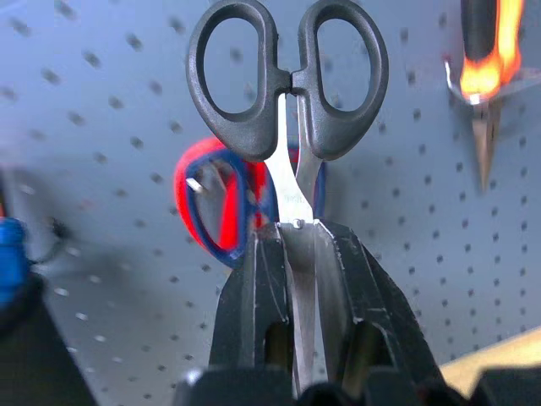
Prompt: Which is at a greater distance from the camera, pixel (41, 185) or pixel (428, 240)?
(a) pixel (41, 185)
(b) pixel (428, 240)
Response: (b) pixel (428, 240)

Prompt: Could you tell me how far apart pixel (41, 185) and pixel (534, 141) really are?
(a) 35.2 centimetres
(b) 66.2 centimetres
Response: (a) 35.2 centimetres

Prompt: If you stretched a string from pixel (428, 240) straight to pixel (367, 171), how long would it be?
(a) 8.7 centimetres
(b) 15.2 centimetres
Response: (a) 8.7 centimetres

